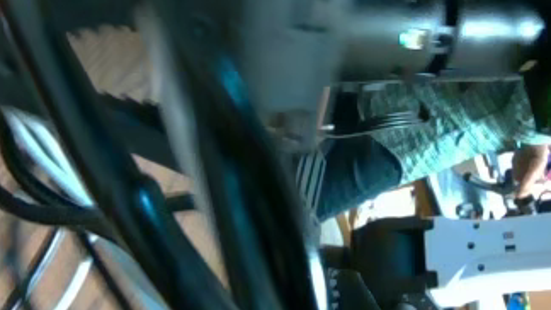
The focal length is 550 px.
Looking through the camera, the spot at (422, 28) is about 183 millimeters away.
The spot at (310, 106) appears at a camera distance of 160 millimeters.
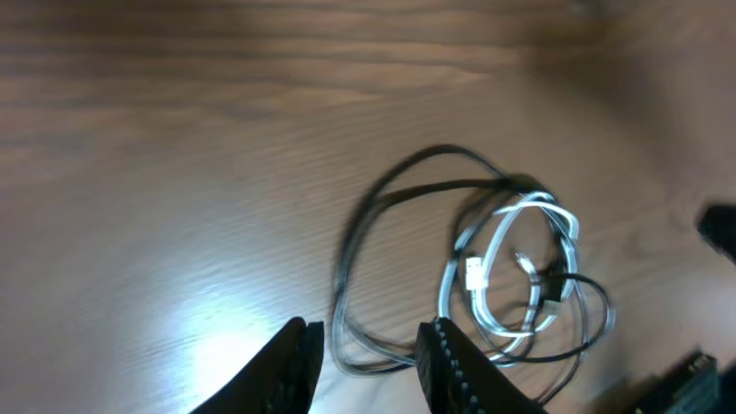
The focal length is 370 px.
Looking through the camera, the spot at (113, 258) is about 194 millimeters away.
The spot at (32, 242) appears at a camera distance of 179 millimeters.
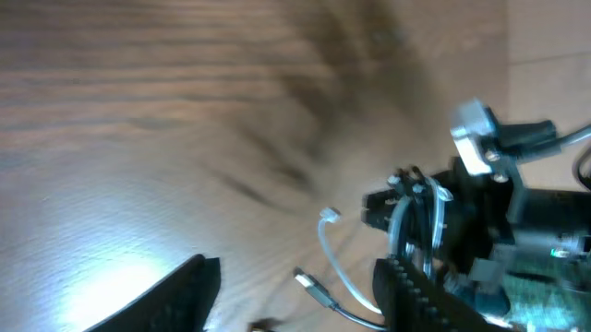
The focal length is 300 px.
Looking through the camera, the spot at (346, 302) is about 395 millimeters away.
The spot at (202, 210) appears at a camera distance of 259 millimeters.
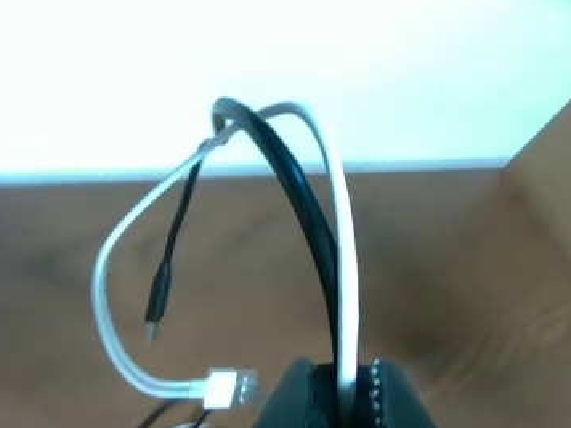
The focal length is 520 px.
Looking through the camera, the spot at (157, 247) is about 589 millimeters away.
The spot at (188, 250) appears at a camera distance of 603 millimeters.
